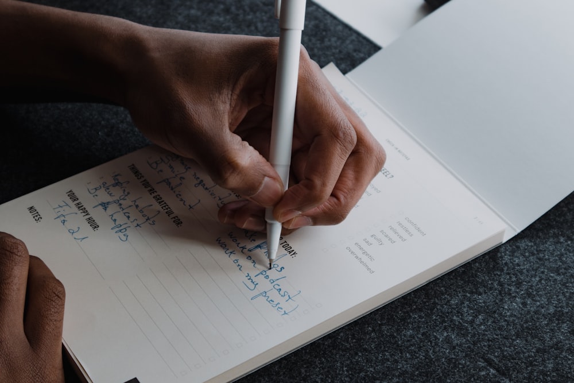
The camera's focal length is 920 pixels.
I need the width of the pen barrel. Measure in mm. 10 mm
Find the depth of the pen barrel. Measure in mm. 422 mm
